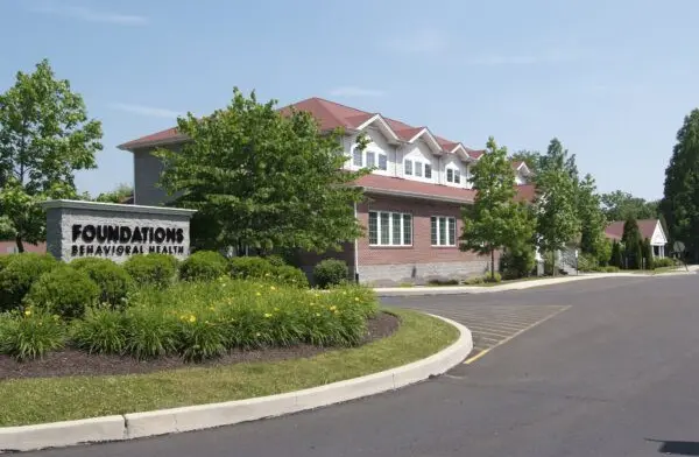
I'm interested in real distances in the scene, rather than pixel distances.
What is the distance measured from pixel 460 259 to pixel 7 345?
30845mm

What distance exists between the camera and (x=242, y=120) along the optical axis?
60.6 ft

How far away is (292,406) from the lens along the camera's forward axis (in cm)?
708

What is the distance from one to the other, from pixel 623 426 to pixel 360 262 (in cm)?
2242

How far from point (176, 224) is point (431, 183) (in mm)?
24959

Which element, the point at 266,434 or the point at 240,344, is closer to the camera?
the point at 266,434

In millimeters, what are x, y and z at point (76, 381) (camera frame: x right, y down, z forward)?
(-2775, 1556, 6930)

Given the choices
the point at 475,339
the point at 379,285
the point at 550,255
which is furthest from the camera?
the point at 550,255

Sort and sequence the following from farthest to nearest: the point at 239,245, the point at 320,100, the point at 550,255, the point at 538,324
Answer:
the point at 550,255, the point at 320,100, the point at 239,245, the point at 538,324

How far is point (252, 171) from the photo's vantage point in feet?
59.1

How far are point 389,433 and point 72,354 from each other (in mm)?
3839

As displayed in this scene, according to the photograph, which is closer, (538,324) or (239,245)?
(538,324)

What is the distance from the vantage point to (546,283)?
1239 inches

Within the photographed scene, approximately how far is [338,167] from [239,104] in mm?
3310

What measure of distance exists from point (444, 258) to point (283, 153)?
742 inches

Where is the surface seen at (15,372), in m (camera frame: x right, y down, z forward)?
(-3.50, 1.51, 7.14)

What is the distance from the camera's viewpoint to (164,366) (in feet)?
25.4

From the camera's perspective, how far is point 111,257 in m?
12.7

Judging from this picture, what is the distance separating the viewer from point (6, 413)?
6059mm

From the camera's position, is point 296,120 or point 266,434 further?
point 296,120

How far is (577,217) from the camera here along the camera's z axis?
149 ft

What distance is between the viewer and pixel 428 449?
5.75 metres

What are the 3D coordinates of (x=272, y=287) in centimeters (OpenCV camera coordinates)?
(-128, 97, 1127)
